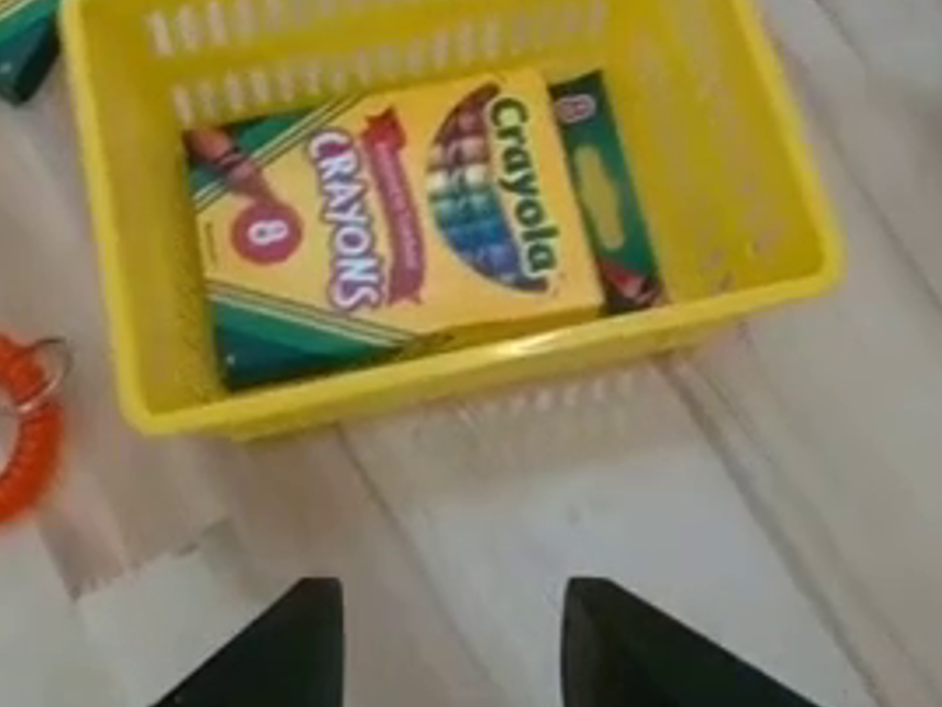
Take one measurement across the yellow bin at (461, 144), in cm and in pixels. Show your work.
Actual size: about 15.2 cm
Opposite edges: (94, 222), (783, 77)
Apparent size = sqrt((783 - 94)^2 + (222 - 77)^2) = 704 px
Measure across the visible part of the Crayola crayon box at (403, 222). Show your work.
Actual size: about 9.6 cm
Opposite edges: (203, 263), (574, 189)
Apparent size = sqrt((574 - 203)^2 + (263 - 189)^2) = 378 px
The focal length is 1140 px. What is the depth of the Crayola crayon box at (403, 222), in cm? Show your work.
Depth = focal length * actual size / apparent size = 1140 * 9.6 / 378 = 29.0 cm
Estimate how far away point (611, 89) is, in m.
0.304
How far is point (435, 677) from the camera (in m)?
0.272
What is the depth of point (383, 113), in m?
0.299
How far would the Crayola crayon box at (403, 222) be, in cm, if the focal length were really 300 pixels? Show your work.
Depth = focal length * actual size / apparent size = 300 * 9.6 / 378 = 7.6 cm
